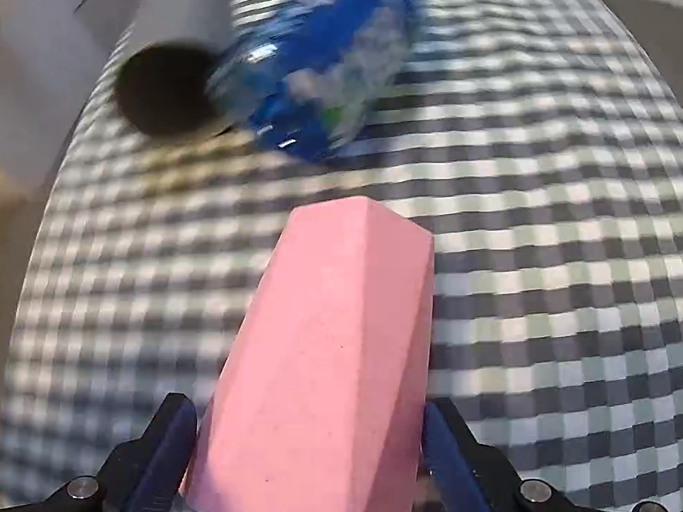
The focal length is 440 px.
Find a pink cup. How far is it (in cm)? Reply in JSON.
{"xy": [321, 380], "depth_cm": 9.7}
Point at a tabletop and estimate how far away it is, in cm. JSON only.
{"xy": [558, 253], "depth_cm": 15.4}
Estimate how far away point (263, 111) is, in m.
0.18
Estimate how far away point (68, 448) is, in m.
0.17
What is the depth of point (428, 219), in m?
0.18
